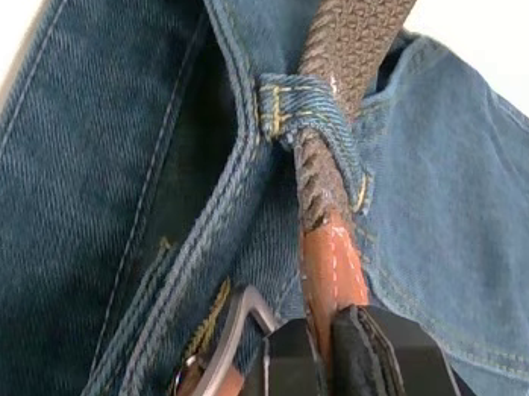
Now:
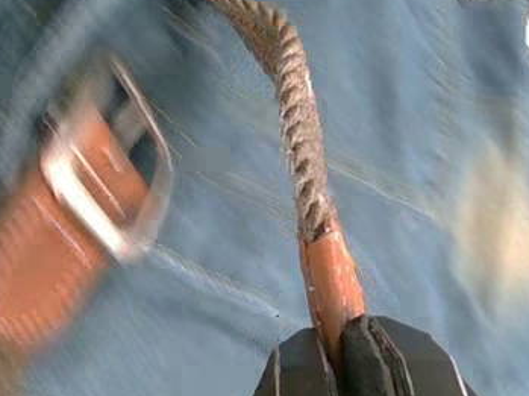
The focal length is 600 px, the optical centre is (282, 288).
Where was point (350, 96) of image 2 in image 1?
[461, 275]
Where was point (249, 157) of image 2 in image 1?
hidden
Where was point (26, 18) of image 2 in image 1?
[140, 260]
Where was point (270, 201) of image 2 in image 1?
out of view
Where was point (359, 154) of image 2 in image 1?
[475, 335]
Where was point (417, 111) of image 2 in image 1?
out of view
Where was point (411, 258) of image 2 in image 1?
out of view
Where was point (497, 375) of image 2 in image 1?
out of view
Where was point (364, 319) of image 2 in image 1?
on the gripper
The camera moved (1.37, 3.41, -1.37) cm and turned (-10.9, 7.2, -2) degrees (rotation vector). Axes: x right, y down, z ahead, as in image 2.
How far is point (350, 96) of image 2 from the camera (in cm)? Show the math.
Same point in image 1: (461, 275)
Lens distortion: small
Without the rotation = (461, 275) rotated by (10.9, -7.2, 2) degrees = (386, 166)
Shift in y = 166 − 96 = 70 px
Pixels from centre = 166 − 288 = -122 px
Depth = (focal length × move down − pixels from centre × move ahead) / shift = (600 × 3.41 − (-122) × (-1.37)) / 70 = (2046 − 167.14) / 70 = 1878.86 / 70 = 26.8 cm
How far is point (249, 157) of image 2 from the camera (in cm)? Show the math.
Same point in image 1: hidden, so can't triangulate
Depth ≈ 21.7 cm
